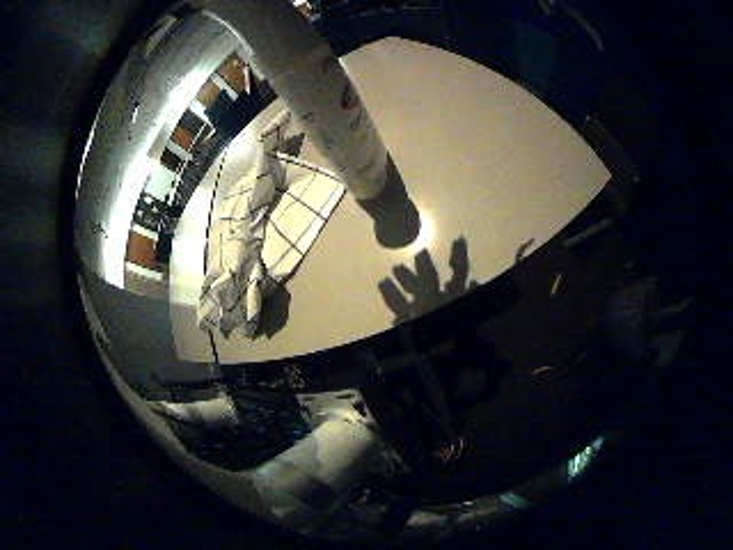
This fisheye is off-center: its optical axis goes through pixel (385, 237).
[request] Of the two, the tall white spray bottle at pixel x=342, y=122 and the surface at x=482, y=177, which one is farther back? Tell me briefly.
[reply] The surface at x=482, y=177 is farther.
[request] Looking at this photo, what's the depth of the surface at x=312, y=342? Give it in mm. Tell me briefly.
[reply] The surface at x=312, y=342 sits about 175 mm away.
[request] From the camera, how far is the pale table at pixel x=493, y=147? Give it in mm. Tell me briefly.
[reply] Somewhere near 184 mm.
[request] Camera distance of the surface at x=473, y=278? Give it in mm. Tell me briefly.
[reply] Roughly 151 mm.
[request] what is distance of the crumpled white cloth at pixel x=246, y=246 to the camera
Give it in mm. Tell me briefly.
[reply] About 194 mm.
